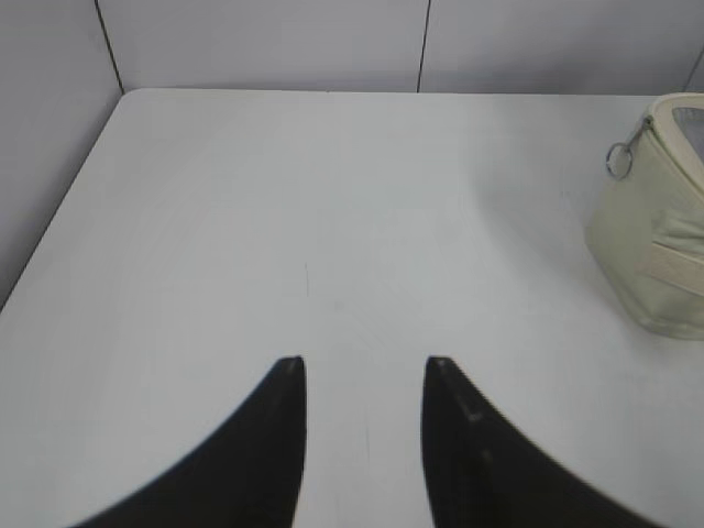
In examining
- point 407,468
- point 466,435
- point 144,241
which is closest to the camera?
point 466,435

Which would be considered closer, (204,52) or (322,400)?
(322,400)

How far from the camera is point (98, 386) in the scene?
0.338 metres

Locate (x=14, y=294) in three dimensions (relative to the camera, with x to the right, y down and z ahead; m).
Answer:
(-0.242, 0.032, 0.386)

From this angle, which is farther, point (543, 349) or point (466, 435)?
point (543, 349)

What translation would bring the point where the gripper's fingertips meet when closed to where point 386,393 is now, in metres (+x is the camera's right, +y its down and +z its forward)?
(0.018, 0.059, 0.222)

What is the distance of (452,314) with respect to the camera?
15.33 inches

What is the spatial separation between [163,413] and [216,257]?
12.9 cm

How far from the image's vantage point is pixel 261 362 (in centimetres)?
35.4

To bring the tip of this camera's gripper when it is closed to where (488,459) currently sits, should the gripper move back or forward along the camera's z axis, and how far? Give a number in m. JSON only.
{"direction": "back", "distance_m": 0.042}

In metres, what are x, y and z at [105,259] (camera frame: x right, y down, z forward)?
(-0.190, 0.008, 0.412)

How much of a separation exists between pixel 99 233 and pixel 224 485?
1.338ft

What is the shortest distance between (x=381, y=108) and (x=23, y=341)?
394mm

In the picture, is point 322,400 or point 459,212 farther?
point 459,212

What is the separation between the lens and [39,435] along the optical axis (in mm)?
315

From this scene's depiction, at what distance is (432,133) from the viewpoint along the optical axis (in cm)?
55.1

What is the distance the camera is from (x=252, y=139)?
20.93 inches

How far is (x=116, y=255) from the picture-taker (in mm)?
415

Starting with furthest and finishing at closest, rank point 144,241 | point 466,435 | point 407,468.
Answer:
point 144,241 > point 407,468 > point 466,435

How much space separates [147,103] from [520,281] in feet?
1.365

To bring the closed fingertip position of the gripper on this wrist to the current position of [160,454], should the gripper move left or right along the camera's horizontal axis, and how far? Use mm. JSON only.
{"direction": "left", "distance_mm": 113}

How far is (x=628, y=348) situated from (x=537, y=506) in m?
0.353

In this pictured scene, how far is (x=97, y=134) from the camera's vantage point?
55.1cm

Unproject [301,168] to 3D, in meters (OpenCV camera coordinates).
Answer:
(-0.050, -0.074, 0.501)

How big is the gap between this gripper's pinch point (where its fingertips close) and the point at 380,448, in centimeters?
21.4

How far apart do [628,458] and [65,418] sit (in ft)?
1.092

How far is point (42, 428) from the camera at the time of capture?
31.8cm
